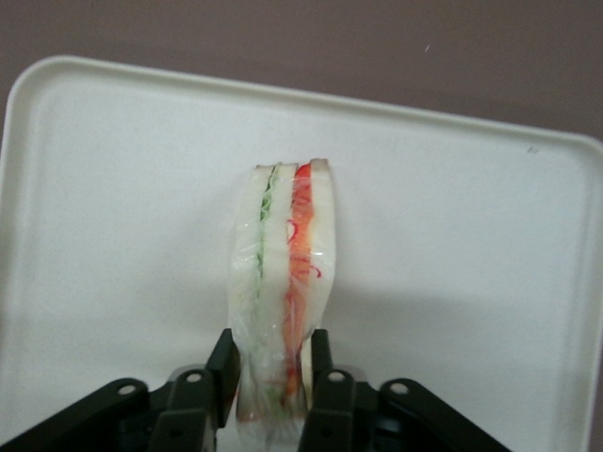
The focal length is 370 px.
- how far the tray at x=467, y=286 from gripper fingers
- ~13.9 centimetres
